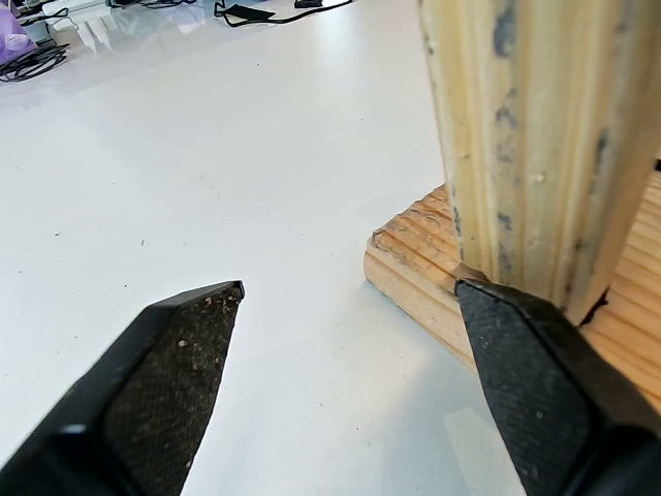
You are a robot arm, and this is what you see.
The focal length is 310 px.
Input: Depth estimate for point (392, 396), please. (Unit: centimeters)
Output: 11.4 cm
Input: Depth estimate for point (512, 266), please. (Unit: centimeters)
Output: 8.8 cm
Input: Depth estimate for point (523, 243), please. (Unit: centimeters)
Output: 8.2 cm
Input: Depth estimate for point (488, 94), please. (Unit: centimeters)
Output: 6.3 cm
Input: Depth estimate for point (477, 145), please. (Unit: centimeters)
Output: 7.2 cm
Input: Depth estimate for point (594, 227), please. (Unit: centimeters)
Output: 7.0 cm
